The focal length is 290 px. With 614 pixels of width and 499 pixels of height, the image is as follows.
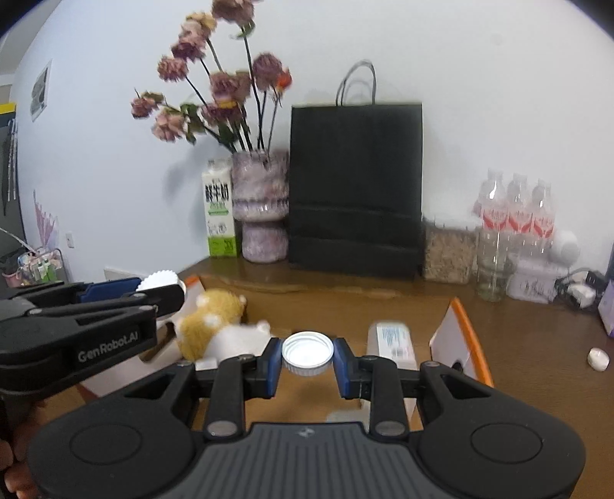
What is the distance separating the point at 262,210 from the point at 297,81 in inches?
12.73

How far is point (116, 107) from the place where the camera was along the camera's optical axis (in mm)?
744

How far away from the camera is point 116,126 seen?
0.775 metres

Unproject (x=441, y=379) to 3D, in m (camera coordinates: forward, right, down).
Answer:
(0.077, 0.041, 0.032)

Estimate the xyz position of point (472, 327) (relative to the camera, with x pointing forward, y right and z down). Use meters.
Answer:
(0.363, 0.241, 0.073)

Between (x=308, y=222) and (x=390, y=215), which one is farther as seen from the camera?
(x=308, y=222)

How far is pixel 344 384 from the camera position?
0.098 m

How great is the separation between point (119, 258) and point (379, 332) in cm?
115.1

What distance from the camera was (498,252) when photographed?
0.442 metres

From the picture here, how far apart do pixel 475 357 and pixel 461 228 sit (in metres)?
0.323

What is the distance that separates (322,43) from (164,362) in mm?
687

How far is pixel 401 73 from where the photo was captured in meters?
0.466

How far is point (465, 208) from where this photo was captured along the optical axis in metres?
0.534

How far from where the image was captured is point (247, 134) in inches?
20.01

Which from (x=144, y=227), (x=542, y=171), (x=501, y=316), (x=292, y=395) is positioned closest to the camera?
(x=292, y=395)

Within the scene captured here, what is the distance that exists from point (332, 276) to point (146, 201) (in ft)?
2.355

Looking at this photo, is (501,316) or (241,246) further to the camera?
(241,246)

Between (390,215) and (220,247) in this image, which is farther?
(220,247)

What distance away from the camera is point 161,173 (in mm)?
779

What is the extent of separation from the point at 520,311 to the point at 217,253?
0.664m

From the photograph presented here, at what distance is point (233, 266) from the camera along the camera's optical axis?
61.1cm

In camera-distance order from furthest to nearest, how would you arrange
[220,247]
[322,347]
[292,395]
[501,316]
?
[220,247]
[501,316]
[292,395]
[322,347]

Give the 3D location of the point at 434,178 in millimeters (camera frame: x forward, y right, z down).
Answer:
(536, 268, -209)
